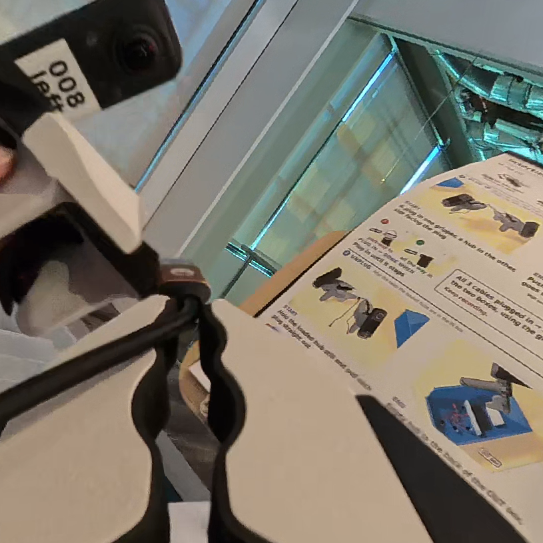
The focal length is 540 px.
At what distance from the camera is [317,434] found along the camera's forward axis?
0.09 metres

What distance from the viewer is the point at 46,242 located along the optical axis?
214 millimetres

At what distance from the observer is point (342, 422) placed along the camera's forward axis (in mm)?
90

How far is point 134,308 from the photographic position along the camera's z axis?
118 millimetres

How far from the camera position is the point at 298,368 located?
0.334ft

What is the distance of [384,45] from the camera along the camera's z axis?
4.65 m

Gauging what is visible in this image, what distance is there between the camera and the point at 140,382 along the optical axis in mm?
95

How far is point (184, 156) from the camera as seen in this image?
374.3 cm

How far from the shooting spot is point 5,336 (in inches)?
15.70
